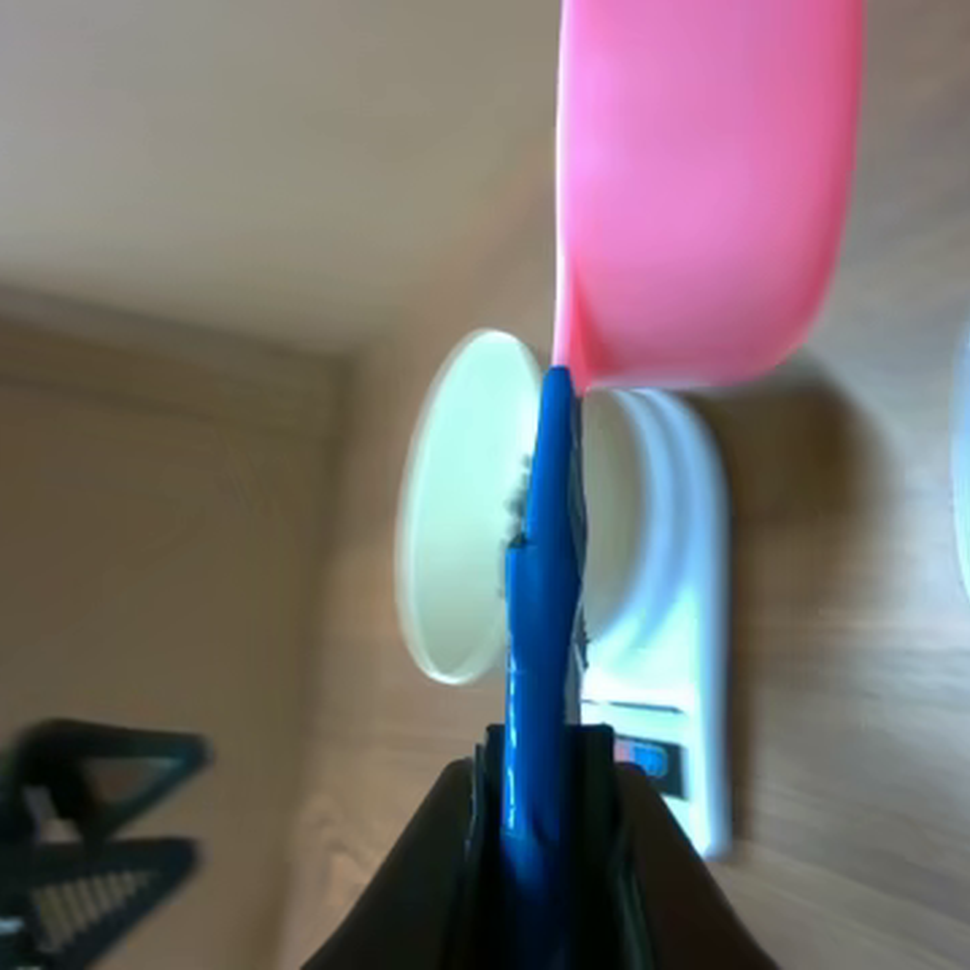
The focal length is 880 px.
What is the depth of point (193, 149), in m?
0.724
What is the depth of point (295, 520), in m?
1.133
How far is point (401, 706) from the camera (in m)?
0.776
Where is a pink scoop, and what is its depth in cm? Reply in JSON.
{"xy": [706, 79], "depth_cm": 10.6}
